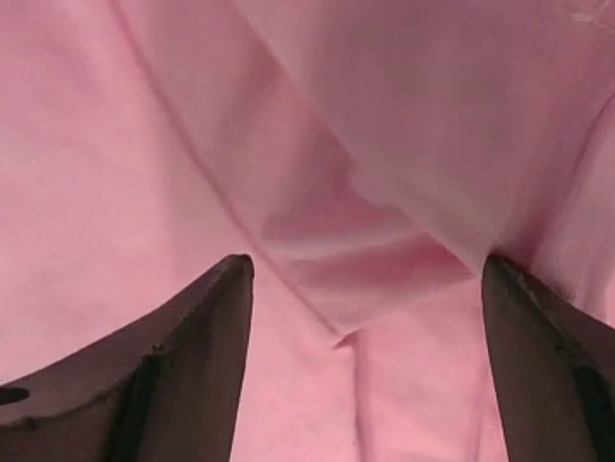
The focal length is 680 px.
Prompt: Project the fingertip-to-pink cloth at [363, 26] vector onto the approach axis: how long is it? A rough figure will do.
Response: In the pointing direction, the distance still to close between the jaws and the pink cloth is 30 millimetres.

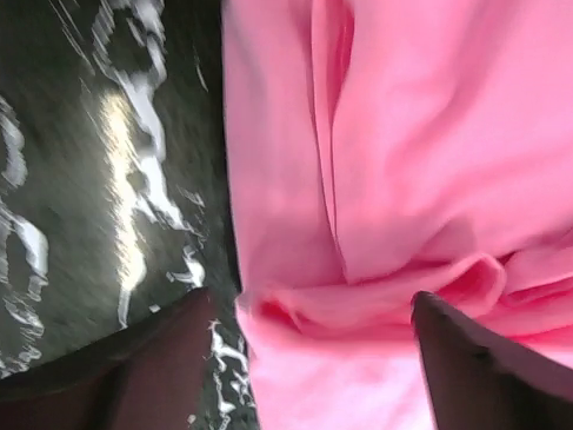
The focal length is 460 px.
Prompt: Project the fingertip-to-pink cloth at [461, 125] vector onto the approach axis: how long is it? A rough figure will do.
Response: In the pointing direction, the distance still to close between the jaws and the pink cloth is 84 millimetres.

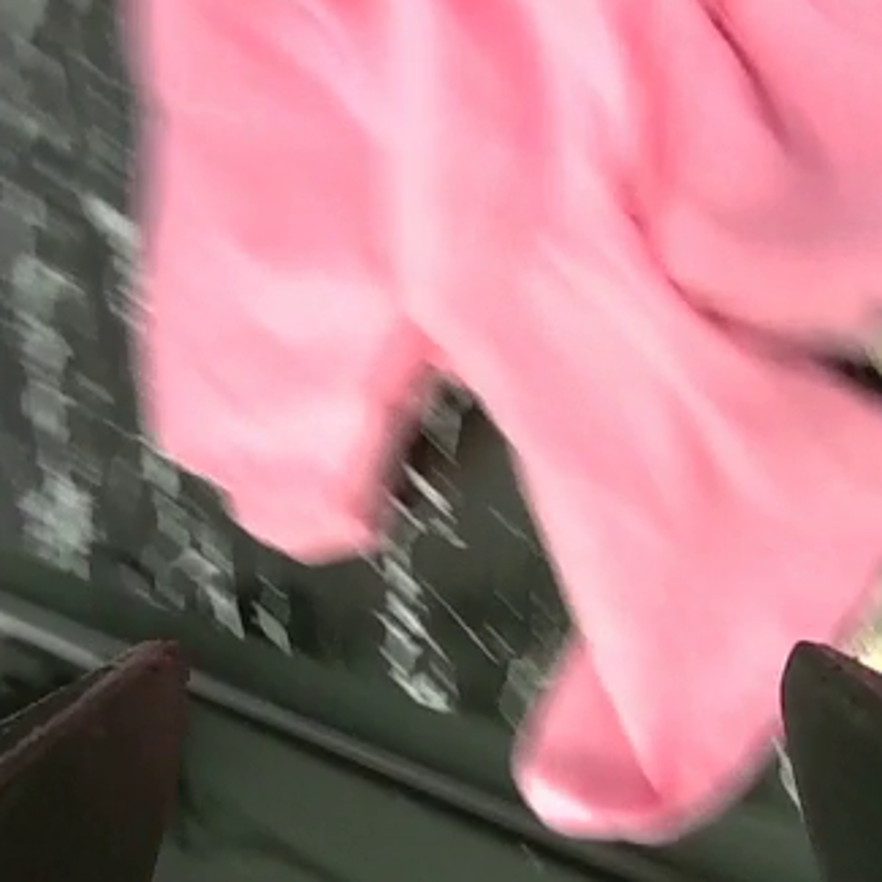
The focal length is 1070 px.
Prompt: Project the fingertip-to-pink cloth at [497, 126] vector onto the approach axis: how long is it? A rough figure will do.
Response: In the pointing direction, the distance still to close between the jaws and the pink cloth is 177 millimetres.

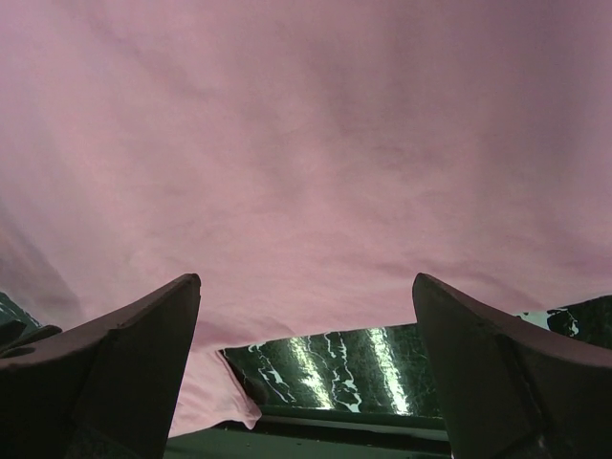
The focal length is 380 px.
Prompt: Project the fingertip-to-pink cloth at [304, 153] vector onto the approach axis: how long is it? A rough figure will do.
Response: In the pointing direction, the distance still to close between the jaws and the pink cloth is 86 millimetres.

